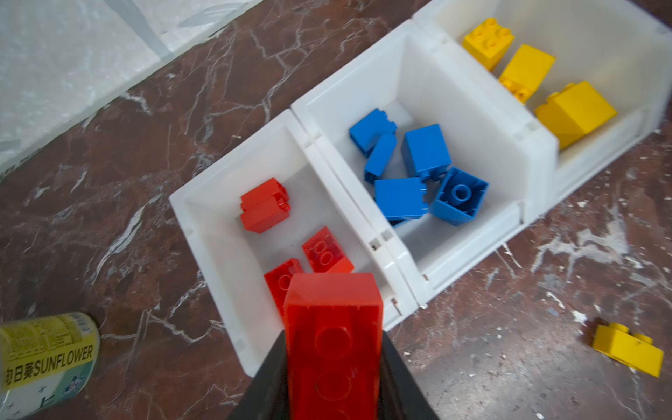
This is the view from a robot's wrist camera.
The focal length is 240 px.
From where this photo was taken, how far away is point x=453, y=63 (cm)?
17.9 cm or so.
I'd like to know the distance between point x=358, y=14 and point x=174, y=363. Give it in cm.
About 43.1 cm, straight-line.
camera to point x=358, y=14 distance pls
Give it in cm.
I'd say 30.0 cm.
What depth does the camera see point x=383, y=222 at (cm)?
It's 16.2 cm away.
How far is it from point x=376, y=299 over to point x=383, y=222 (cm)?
The distance is about 9.5 cm.
